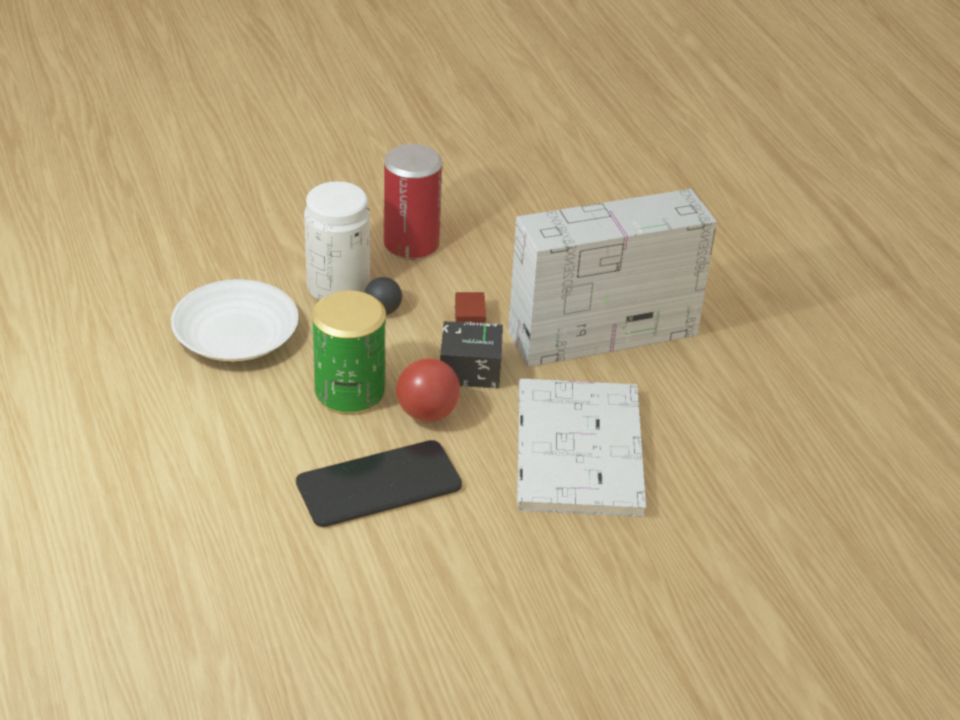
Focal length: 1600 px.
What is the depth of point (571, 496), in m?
1.56
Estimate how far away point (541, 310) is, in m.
1.68
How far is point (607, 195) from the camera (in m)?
1.99
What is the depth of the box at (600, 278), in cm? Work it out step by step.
Actual size: about 21.4 cm
Edges: (511, 293), (709, 261)
Size in the image = sqrt((709 - 511)^2 + (293 - 261)^2) = 201 px
Distance = focal length * actual size / size in the image = 1600 * 21.4 / 201 = 170.3 cm
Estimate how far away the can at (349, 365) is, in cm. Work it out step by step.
Actual size: about 12.5 cm
Edges: (349, 291), (349, 412)
Size in the image = 412 - 291 = 121 px
Distance = focal length * actual size / size in the image = 1600 * 12.5 / 121 = 165.3 cm
